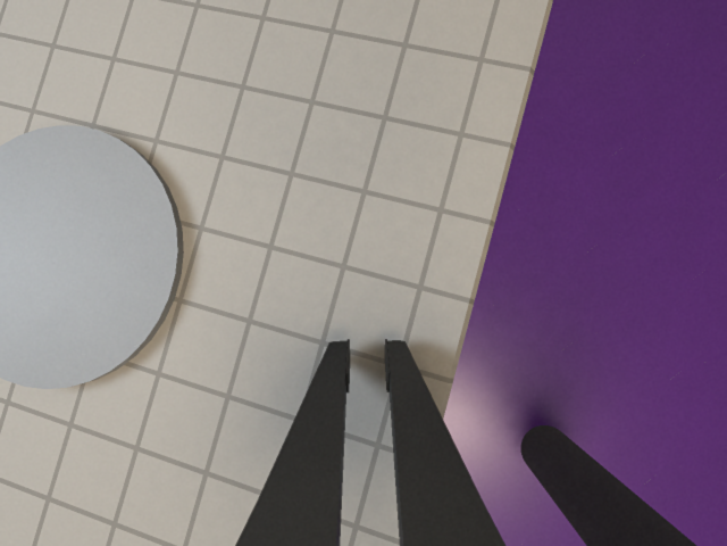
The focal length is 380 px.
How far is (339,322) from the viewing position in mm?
139

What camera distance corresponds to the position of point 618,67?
741 mm

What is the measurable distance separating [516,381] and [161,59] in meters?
0.74

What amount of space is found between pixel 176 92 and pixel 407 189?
101mm

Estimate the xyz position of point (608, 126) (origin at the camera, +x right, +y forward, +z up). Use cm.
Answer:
(47.5, 73.5, 28.3)

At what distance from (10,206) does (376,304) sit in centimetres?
15.2

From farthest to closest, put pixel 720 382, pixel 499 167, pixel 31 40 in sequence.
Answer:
pixel 720 382 > pixel 31 40 > pixel 499 167

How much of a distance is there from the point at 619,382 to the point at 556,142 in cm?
47.0

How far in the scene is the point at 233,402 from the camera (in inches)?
5.55

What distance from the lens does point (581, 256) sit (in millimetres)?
724

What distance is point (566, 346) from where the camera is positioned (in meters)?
0.71

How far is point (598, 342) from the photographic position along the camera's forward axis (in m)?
0.71

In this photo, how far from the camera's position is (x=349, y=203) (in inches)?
5.57

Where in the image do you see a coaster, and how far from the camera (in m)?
(82, 255), 0.147 m

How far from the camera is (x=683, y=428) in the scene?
0.68 m

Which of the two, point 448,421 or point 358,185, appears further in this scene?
point 448,421

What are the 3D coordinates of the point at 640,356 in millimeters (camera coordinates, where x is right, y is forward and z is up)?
(511, 700, -154)

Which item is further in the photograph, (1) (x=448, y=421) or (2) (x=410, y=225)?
(1) (x=448, y=421)
